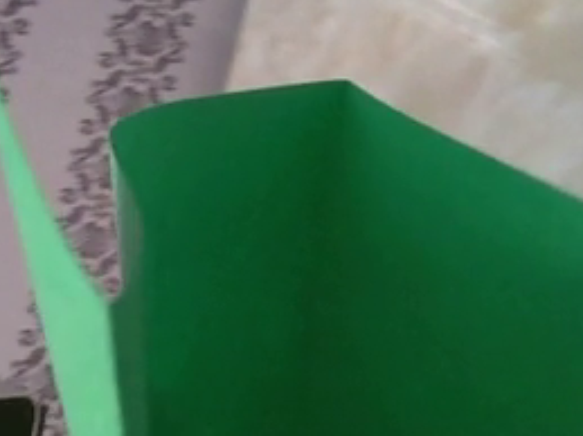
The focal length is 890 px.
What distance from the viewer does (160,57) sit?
0.75 metres

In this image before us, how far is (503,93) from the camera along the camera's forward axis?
42.0 cm

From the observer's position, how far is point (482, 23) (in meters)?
0.45

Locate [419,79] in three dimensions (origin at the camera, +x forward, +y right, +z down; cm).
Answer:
(48.4, 6.5, -7.2)

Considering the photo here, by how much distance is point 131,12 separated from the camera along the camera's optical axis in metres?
0.74

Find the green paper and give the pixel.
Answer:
(491,423)

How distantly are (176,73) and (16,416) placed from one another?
582 millimetres

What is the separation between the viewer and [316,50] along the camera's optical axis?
1.993 feet

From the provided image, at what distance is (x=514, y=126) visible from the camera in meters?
0.41

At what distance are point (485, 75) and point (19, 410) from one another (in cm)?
30.5

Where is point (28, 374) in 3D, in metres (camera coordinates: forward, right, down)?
(0.683, -0.210, 0.125)

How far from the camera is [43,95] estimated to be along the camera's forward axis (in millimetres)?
703

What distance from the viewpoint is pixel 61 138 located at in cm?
70.7
